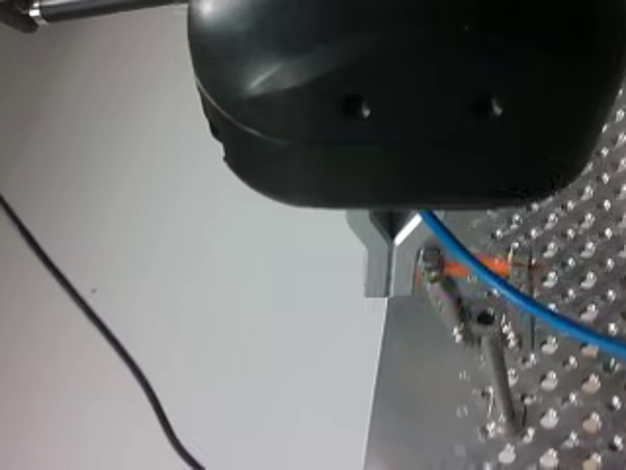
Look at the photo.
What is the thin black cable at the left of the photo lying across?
The black cable is lying across a plain, pale grey-white surface.
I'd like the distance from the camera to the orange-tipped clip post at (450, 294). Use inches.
7.5 inches
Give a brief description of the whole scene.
A large, rounded black casing fills the top of the view, with a grey forked piece below it. A pale flat surface with a black cable covers the left, while a shiny metal surface with a bumpy, hole-like pattern covers the right. A blue cable runs past a grey metal mechanism with an orange part.
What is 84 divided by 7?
12
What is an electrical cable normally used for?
Carrying power or signals
